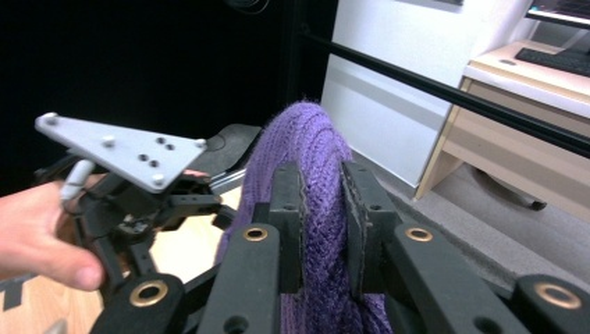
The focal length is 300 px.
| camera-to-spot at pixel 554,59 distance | 3.7 ft. |
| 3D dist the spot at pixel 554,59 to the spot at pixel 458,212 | 2.4 ft. |
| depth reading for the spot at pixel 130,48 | 4.1 ft. |
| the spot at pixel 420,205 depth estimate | 5.0 ft. |
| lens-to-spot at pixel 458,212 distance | 4.9 ft. |
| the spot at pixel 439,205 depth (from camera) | 5.0 ft. |
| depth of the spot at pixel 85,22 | 3.6 ft. |
